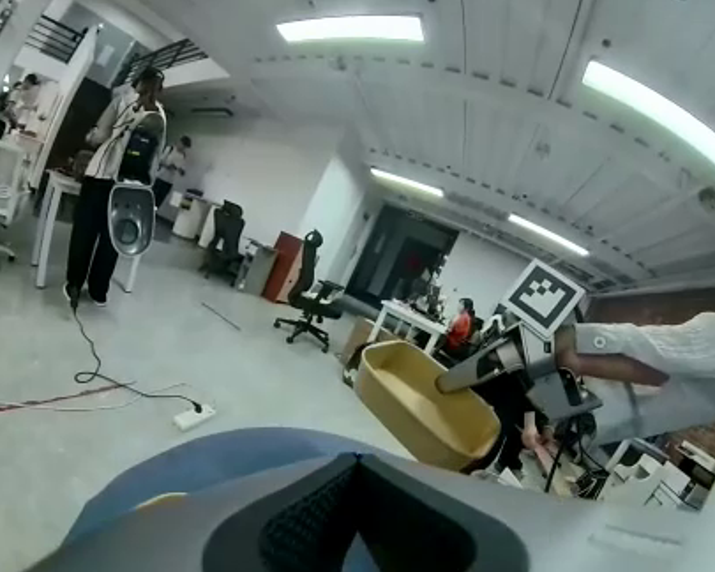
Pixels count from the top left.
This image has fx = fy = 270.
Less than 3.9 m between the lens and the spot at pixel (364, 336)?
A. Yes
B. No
A
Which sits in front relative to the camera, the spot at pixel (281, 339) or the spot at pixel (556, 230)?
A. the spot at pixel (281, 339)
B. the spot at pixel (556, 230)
A
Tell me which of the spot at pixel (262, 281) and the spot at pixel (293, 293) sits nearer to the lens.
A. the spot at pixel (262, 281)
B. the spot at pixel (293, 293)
B
